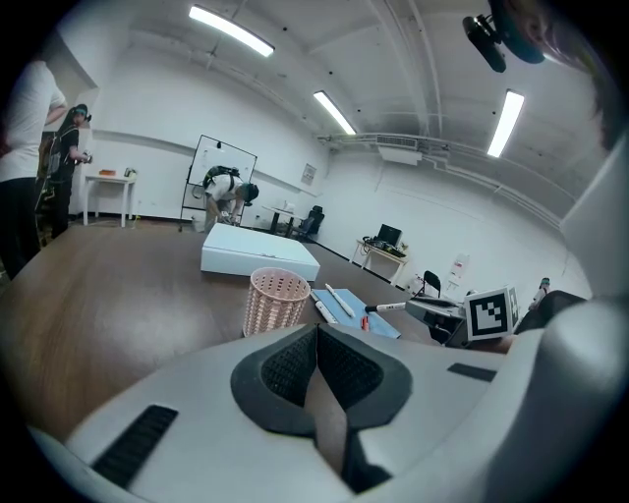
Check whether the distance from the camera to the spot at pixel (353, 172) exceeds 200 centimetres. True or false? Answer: True
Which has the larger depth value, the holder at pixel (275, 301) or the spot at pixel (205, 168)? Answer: The spot at pixel (205, 168)
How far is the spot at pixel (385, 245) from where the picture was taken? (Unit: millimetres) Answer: ~2544 millimetres
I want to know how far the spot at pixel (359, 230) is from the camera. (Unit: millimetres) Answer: ~3827 millimetres
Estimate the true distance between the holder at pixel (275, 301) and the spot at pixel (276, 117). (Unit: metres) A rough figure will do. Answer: ~4.07 metres
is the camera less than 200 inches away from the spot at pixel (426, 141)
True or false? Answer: True
